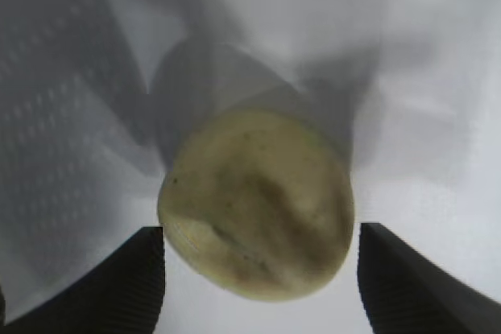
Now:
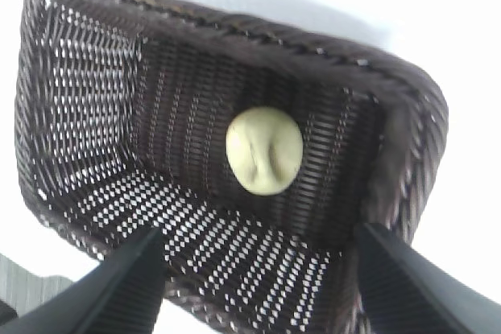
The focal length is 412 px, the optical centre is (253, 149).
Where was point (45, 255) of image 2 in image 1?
out of view
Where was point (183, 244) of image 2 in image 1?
out of view
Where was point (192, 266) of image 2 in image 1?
out of view
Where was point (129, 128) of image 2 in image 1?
out of view
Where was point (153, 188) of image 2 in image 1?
out of view
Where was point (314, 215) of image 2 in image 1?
out of view
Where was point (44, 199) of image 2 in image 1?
out of view
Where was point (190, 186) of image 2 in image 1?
out of view
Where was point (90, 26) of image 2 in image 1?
out of view
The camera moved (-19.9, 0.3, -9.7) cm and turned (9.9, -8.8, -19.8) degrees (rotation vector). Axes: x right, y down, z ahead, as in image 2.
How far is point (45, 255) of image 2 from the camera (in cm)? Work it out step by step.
Match in image 1: out of view, so can't triangulate
Estimated depth: about 46.9 cm
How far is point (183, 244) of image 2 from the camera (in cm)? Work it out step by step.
Match in image 1: out of view, so can't triangulate
Estimated depth: about 31.1 cm
